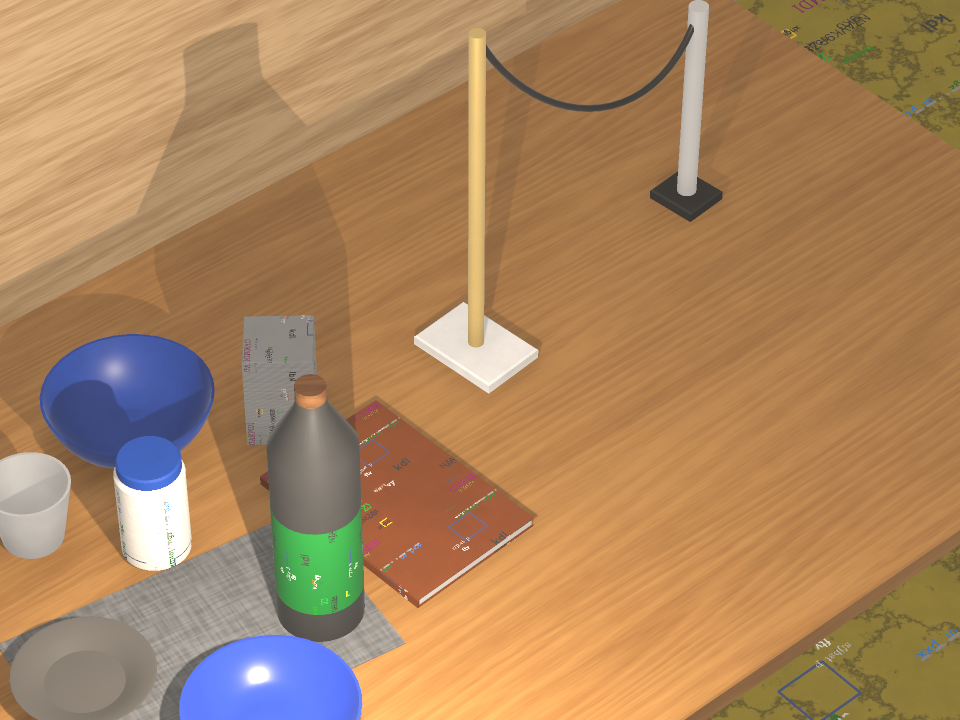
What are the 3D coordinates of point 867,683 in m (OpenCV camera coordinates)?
(0.498, 0.415, 3.893)

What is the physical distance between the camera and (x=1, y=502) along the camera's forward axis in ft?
10.13

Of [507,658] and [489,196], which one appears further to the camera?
[489,196]

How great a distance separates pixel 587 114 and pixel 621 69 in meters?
0.10

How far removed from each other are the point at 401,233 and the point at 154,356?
36.1cm

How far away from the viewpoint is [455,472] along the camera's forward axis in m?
3.15

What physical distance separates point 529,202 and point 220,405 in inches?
18.60

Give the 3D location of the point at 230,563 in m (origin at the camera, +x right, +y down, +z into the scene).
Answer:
(-0.253, 0.206, 3.074)

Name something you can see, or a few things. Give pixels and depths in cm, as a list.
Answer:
- bottle [316,517]: 287.5 cm
- box [273,368]: 312.1 cm

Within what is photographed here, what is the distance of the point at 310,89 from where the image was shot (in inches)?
142.71

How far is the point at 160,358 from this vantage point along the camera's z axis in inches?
127.24

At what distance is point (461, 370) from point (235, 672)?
48.8 centimetres

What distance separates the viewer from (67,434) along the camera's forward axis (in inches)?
125.08

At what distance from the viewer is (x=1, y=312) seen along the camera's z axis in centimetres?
347.5

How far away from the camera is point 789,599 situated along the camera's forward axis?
304.4 centimetres

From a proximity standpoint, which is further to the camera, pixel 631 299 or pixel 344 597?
pixel 631 299

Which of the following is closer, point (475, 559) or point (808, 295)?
point (475, 559)

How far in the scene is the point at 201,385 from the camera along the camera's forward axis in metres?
3.20
